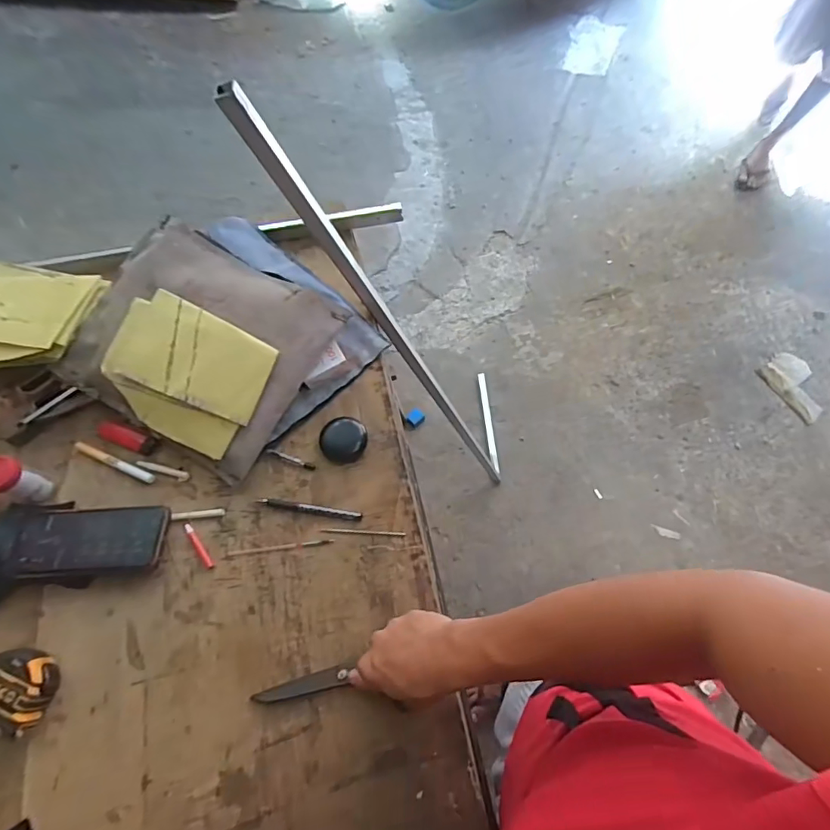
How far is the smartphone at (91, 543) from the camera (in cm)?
59.7
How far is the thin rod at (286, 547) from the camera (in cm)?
60.5
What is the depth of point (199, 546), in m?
0.601
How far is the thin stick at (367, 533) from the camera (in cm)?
61.0
